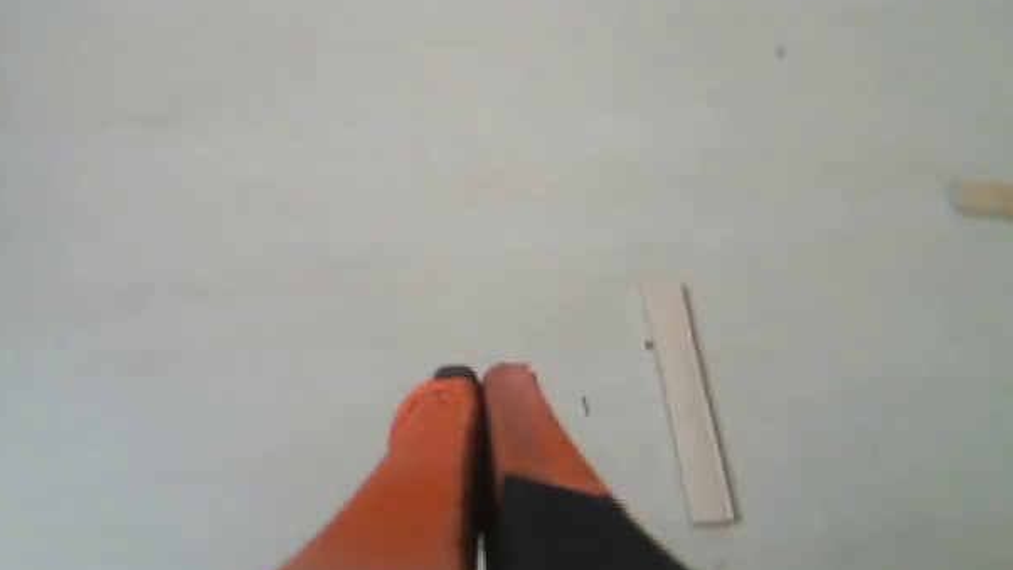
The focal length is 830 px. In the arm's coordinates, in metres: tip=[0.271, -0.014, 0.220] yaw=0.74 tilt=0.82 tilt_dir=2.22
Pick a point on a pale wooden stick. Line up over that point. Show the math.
Pale wooden stick: pixel (700, 456)
Where the gripper would land: (423, 548)
Error right in the picture ≈ 0.118 m
Error up in the picture ≈ 0.037 m
Picture right, in the arm's axes = (cos(yaw), sin(yaw)) = (cos(0.74), sin(0.74)) = (0.738, 0.674)
Picture up, in the arm's axes = (-sin(yaw), cos(yaw)) = (-0.674, 0.738)
Move = error right × picture right + error up × picture up = 0.118 × (0.738, 0.674) + 0.037 × (-0.674, 0.738) = (0.062, 0.107) m
New position = tip + move = (0.271, -0.014) + (0.062, 0.107) = (0.333, 0.093) m
Distance to move = √(0.062² + 0.107²) = 0.124 m
Lined up already (within 0.02 m)? 0.124 ≥ 0.02, so no
